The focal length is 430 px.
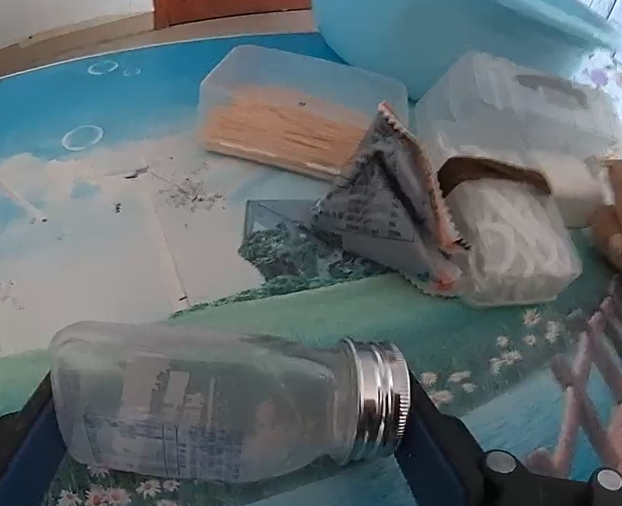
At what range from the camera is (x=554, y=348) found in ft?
0.490

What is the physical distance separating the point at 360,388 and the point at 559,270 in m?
0.102

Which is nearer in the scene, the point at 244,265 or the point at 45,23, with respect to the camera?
the point at 244,265

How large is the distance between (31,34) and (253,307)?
156.1cm

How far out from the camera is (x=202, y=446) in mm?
91

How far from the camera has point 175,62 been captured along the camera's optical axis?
0.793ft

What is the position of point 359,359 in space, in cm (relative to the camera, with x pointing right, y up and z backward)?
(1.2, -2.5, -10.1)

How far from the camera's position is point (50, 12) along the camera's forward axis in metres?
1.114

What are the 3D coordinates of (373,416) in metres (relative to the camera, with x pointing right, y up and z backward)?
(0.015, -0.037, -0.093)

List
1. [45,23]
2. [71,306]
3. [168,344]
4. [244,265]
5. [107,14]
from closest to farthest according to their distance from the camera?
[168,344], [71,306], [244,265], [45,23], [107,14]

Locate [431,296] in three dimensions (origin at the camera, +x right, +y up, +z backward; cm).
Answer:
(4.5, -1.6, -15.4)

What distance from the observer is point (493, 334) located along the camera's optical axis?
0.488 ft

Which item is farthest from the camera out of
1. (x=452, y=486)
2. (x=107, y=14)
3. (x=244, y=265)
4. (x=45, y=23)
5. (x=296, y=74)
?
(x=107, y=14)

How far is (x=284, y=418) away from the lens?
0.304 feet

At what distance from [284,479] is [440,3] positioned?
20.6 cm

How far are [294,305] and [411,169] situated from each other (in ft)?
0.197

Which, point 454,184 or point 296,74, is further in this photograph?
point 296,74

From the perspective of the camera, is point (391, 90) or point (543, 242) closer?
point (543, 242)

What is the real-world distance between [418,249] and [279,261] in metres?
0.049

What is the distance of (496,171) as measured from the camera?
162mm

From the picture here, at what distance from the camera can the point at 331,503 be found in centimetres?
10.2

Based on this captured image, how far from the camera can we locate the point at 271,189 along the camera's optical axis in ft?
0.576

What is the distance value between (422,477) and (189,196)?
0.131 metres
